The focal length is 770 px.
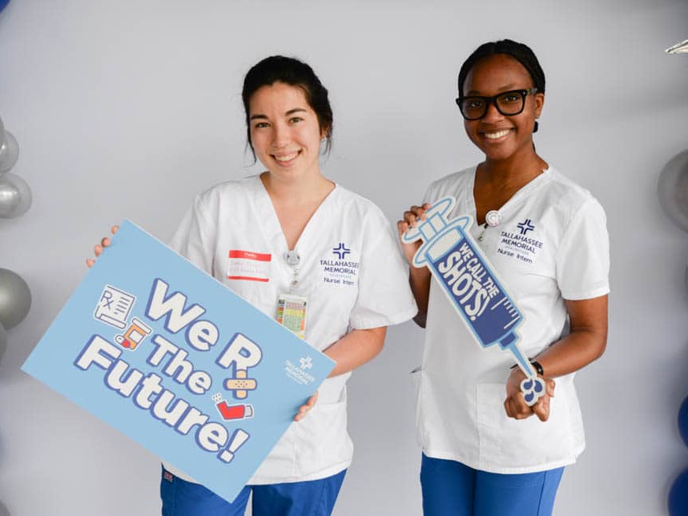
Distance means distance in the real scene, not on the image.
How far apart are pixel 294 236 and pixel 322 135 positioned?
0.82ft

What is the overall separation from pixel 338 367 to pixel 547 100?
4.10 feet

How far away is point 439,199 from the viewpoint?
6.51 feet

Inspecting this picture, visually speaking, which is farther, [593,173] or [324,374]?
[593,173]

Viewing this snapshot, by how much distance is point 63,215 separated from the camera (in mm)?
2604

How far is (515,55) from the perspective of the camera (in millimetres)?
1768

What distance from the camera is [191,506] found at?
180 centimetres

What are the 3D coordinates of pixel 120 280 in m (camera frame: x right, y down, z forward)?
(-0.47, 0.05, 1.63)

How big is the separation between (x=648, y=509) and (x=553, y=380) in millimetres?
1271

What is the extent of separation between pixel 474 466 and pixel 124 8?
1816 mm

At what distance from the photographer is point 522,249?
5.78 ft

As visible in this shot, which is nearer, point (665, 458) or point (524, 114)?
point (524, 114)

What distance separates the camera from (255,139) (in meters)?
1.78

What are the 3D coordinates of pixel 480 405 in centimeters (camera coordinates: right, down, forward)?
(32, 34, 181)

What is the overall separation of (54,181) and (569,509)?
2066mm

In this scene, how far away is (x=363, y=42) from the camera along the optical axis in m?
2.52

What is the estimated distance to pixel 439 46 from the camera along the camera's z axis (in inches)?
98.9

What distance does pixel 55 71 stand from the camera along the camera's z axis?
257 centimetres

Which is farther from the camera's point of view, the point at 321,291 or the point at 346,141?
the point at 346,141

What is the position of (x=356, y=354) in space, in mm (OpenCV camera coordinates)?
(29, 228, 1825)

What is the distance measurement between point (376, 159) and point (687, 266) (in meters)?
1.03
